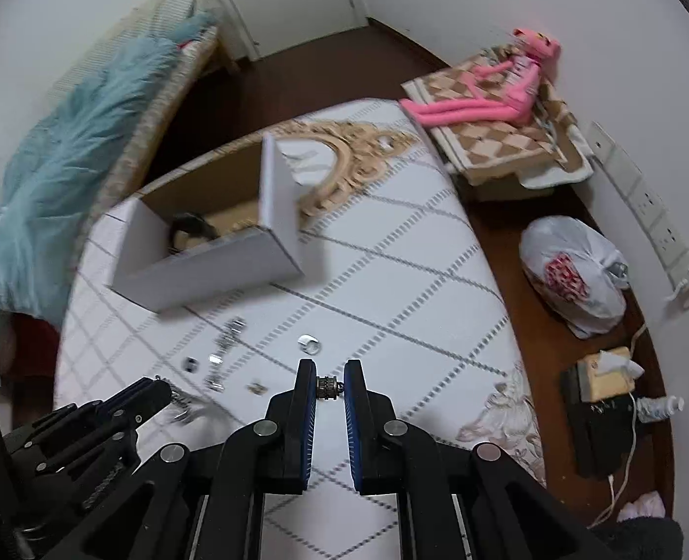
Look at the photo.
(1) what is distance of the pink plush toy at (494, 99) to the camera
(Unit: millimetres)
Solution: 632 millimetres
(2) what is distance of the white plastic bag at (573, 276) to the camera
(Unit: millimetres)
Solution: 440 millimetres
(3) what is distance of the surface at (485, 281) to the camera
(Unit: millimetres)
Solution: 216 millimetres
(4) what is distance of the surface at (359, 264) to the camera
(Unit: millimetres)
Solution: 248 millimetres
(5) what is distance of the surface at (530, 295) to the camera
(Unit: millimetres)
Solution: 619 millimetres
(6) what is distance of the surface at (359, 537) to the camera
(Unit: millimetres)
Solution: 150 millimetres
